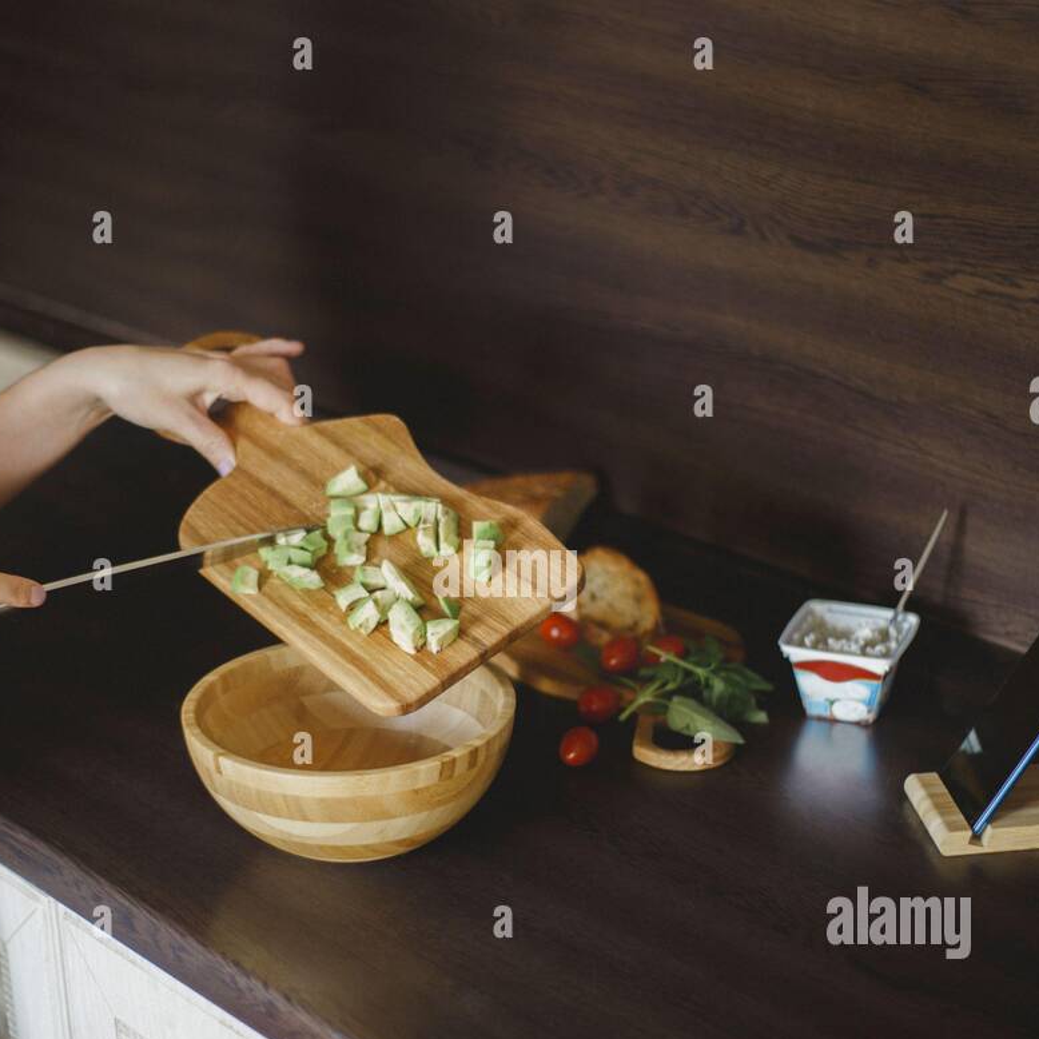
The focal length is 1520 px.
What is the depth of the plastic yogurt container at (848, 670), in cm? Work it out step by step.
Edges: (778, 638), (915, 637)
Real size ≈ 12.1 cm
Apparent size = √((915 - 778)² + (638 - 637)²) = 137 px
Distance = focal length · real size / apparent size = 1520 · 12.1 / 137 = 134.2 cm
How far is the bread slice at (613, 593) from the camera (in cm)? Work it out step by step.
Edges: (612, 549), (613, 636)
Real size ≈ 8.3 cm
Apparent size = √((613 - 612)² + (636 - 549)²) = 87 px
Distance = focal length · real size / apparent size = 1520 · 8.3 / 87 = 145.0 cm
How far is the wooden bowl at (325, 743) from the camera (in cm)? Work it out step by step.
Edges: (179, 722), (505, 756)
Real size ≈ 25.2 cm
Apparent size = √((505 - 179)² + (756 - 722)²) = 328 px
Distance = focal length · real size / apparent size = 1520 · 25.2 / 328 = 116.8 cm
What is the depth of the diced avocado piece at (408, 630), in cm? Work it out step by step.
Edges: (406, 600), (406, 653)
Real size ≈ 3.9 cm
Apparent size = 653 - 600 = 53 px
Distance = focal length · real size / apparent size = 1520 · 3.9 / 53 = 111.8 cm
